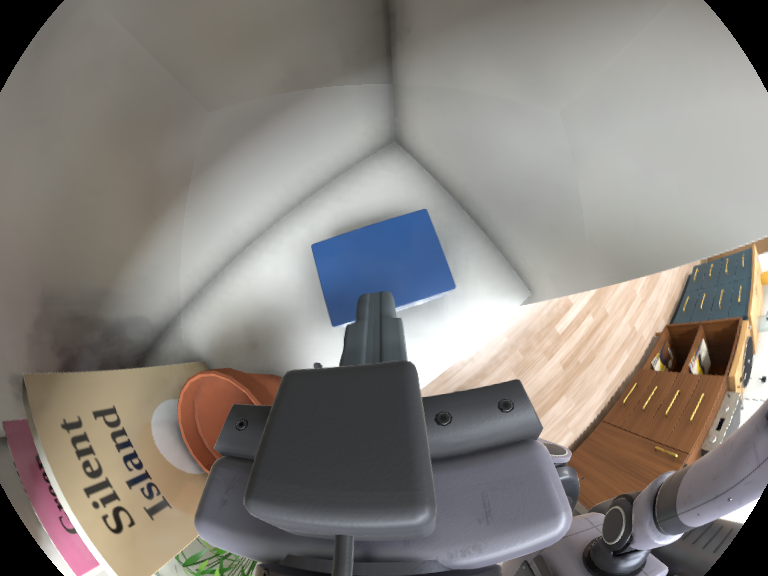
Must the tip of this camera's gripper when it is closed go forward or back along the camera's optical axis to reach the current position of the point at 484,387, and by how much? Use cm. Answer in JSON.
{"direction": "back", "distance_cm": 8.9}

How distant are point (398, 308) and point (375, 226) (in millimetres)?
68

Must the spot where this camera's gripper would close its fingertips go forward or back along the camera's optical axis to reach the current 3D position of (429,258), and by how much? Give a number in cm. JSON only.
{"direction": "forward", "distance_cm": 4.0}

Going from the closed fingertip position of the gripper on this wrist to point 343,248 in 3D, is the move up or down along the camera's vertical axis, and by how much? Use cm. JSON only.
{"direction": "up", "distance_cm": 4.6}

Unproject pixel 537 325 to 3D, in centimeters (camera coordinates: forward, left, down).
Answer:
(129.0, -87.3, 21.3)

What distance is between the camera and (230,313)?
0.25 m

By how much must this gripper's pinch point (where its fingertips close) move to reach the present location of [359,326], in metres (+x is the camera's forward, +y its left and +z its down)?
(-0.036, 0.008, 0.004)

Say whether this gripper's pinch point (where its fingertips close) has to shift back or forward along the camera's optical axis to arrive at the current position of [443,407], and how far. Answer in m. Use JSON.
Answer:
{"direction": "back", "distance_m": 0.093}

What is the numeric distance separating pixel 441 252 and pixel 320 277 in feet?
0.32

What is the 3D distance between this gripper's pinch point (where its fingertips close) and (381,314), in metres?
0.03

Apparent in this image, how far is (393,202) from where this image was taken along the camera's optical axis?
260 mm

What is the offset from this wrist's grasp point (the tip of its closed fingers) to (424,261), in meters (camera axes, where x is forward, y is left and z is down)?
(0.040, -0.034, -0.035)

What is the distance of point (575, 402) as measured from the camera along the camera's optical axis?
1.20m

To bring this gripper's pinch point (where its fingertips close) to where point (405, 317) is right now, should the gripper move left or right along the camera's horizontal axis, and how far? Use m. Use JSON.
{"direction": "right", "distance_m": 0.023}

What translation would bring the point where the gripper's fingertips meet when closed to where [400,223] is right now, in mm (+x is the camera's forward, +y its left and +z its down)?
(45, -17, -66)

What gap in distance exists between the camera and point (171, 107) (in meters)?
0.09

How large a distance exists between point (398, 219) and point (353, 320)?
0.09 meters

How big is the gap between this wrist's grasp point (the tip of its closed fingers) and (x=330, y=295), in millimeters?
56

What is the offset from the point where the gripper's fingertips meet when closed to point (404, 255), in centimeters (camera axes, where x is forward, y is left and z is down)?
(4.1, -1.9, -4.0)

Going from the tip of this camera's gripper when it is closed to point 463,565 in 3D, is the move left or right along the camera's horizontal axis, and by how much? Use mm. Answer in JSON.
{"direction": "right", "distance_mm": 19}
